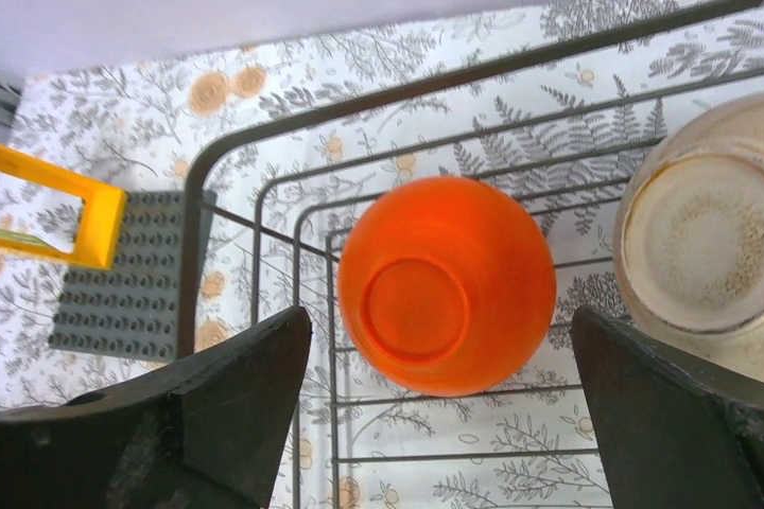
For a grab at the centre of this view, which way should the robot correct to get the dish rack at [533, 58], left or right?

right

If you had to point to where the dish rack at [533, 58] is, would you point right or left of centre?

right

